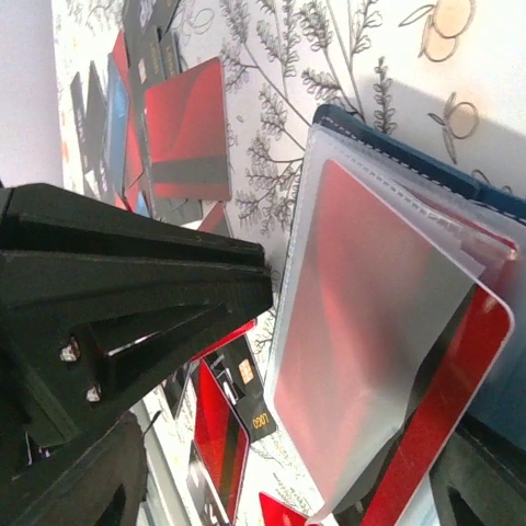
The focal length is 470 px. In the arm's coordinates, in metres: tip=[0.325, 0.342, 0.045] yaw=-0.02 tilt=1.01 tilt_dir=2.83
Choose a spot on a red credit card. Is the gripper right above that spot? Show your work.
Red credit card: pixel (462, 373)
Going straight down, the gripper lands at: (369, 407)
Error right in the image ≈ 0.026 m
Error up in the image ≈ 0.018 m
Image right, in the arm's axes = (cos(yaw), sin(yaw)) = (cos(-0.02), sin(-0.02)) = (1.000, -0.020)
Image up, in the arm's axes = (-sin(yaw), cos(yaw)) = (0.020, 1.000)
Move = error right × image right + error up × image up = 0.026 × (1.000, -0.020) + 0.018 × (0.020, 1.000) = (0.026, 0.017) m
Goal = tip + move = (0.325, 0.342) + (0.026, 0.017) = (0.351, 0.359) m
Distance to move = √(0.026² + 0.017²) = 0.031 m
Lined up (within 0.02 m)? 0.031 ≥ 0.02, so no
